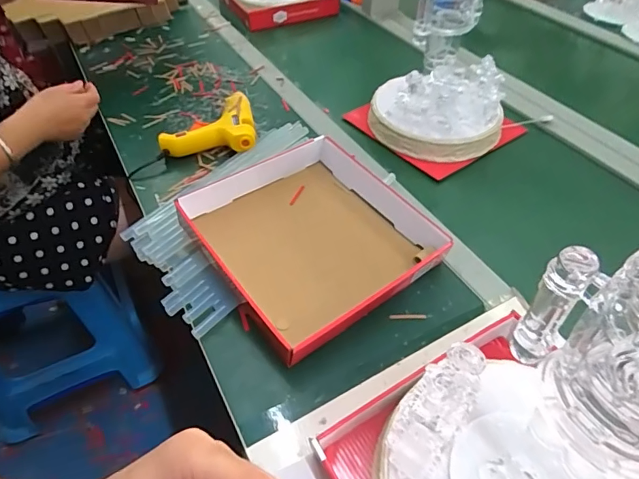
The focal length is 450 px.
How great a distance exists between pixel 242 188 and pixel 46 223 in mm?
428

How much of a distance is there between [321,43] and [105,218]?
691 mm

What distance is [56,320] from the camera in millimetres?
1363

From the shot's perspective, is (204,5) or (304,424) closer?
(304,424)

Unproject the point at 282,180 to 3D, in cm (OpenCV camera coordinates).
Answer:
(-5.2, -8.1, 62.2)

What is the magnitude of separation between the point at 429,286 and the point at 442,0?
0.39m

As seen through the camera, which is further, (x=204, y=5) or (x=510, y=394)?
(x=204, y=5)

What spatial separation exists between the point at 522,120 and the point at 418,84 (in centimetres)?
22.4

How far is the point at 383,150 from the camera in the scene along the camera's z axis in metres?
0.75

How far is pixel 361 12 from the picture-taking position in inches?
42.72

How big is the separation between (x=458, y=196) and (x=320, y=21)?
2.160 feet

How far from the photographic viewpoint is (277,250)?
0.57 metres

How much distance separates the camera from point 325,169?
64.2 centimetres

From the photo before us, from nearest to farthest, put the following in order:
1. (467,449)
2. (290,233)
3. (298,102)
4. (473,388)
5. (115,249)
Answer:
(473,388)
(467,449)
(290,233)
(298,102)
(115,249)

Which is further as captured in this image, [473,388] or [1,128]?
[1,128]

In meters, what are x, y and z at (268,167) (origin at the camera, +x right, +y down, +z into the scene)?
(-0.067, -0.094, 0.585)

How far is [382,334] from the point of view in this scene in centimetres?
48.0

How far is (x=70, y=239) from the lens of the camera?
2.620ft

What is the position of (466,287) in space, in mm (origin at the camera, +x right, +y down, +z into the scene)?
(169, 55, 520)

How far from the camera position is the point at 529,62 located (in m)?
1.83

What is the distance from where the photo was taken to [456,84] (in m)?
0.64

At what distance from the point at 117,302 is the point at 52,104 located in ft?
1.66

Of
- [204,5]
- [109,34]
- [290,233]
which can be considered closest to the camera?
[290,233]
